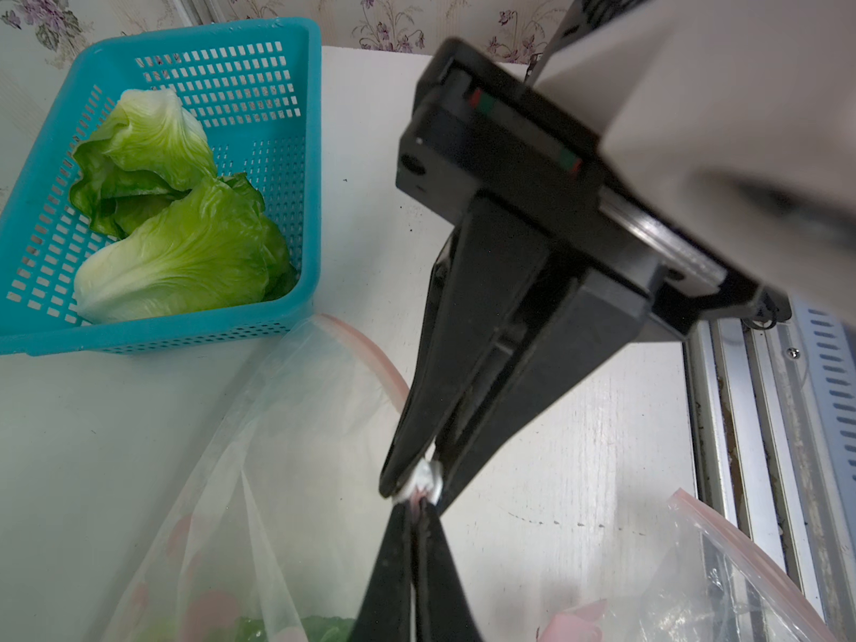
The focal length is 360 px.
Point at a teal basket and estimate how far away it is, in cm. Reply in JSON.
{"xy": [242, 70], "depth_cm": 42.7}
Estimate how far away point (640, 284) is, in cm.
8.5
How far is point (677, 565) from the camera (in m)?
0.270
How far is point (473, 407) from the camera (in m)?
0.107
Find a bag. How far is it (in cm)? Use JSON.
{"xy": [720, 594], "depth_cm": 26.2}
